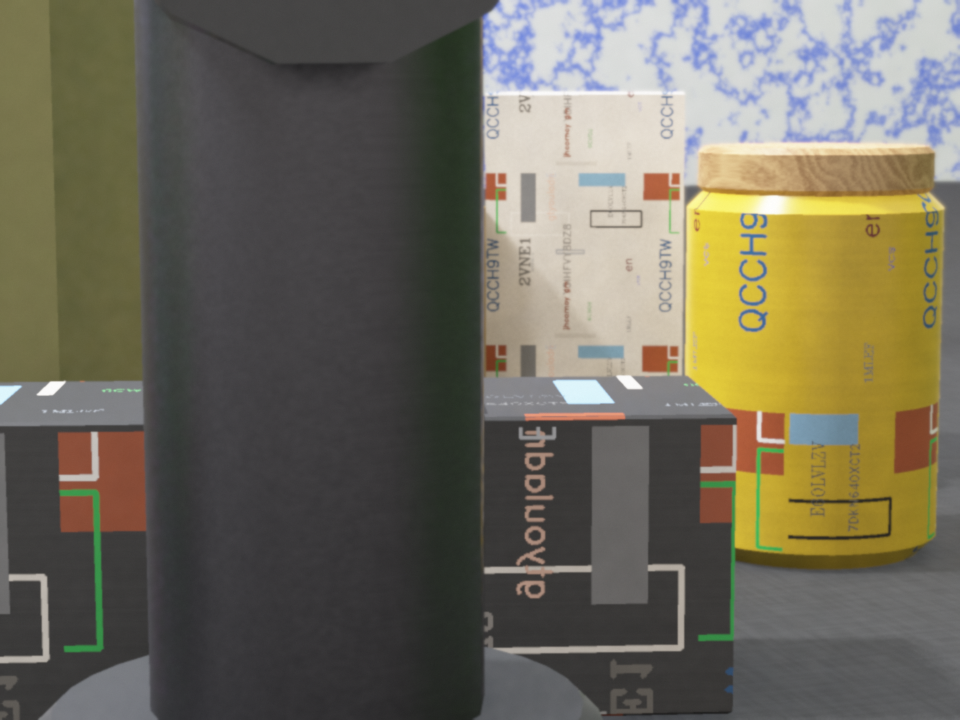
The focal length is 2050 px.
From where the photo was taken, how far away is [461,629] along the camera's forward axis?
1.222ft

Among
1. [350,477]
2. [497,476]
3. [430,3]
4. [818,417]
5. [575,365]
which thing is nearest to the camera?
[430,3]

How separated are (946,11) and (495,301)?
9.551 ft

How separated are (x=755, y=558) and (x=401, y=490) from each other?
315 millimetres

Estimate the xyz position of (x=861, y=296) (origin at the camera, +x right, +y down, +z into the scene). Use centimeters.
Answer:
(11.8, -2.0, 63.3)

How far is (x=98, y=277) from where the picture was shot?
614 mm

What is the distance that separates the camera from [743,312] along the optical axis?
0.64m

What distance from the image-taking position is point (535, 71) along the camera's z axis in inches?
130.24

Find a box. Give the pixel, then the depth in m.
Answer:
(584, 233), 0.771 m

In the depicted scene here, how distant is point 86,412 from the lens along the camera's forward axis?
493 millimetres

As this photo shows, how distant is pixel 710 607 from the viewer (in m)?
0.49

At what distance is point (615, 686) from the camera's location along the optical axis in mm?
495

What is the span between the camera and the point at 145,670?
1.348 ft

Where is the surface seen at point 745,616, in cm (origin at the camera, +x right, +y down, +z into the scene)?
(7.7, 7.4, 59.1)

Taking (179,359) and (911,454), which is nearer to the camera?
(179,359)

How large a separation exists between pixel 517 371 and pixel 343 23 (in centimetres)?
45.4

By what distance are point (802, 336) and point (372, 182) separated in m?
0.31

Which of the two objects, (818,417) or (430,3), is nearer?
(430,3)
